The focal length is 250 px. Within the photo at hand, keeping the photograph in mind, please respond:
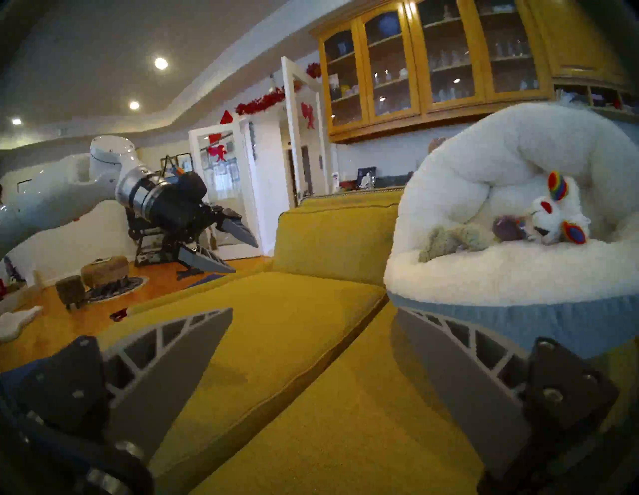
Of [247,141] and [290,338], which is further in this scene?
[247,141]

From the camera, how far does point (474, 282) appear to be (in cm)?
26.5

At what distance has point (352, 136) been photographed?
6.779 ft

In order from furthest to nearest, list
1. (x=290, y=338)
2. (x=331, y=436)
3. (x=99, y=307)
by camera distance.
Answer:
(x=99, y=307), (x=290, y=338), (x=331, y=436)

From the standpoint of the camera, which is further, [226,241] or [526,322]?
[226,241]

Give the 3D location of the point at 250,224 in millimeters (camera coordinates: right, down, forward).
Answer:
(-1020, -326, 3804)

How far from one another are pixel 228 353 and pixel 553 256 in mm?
509

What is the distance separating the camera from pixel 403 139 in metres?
2.04

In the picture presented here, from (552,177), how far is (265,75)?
11.297 ft

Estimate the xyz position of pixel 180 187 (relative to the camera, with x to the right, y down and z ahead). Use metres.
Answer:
(-0.211, -0.091, 0.363)

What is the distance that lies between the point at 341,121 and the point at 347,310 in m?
1.99

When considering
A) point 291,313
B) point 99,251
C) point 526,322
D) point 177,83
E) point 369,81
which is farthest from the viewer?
point 99,251

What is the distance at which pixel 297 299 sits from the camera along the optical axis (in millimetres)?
638

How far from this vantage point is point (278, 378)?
0.40m

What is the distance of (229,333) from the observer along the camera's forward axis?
1.683ft

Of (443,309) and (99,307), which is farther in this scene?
(99,307)

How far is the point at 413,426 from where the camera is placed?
0.26 m

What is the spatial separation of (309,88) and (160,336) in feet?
8.48

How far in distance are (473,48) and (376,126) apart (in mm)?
884

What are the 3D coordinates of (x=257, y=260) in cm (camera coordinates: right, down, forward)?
(-86.3, 23.0, 363.2)

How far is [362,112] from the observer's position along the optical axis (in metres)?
1.93

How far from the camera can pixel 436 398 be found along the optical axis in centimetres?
29.3

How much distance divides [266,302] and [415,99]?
1.78m
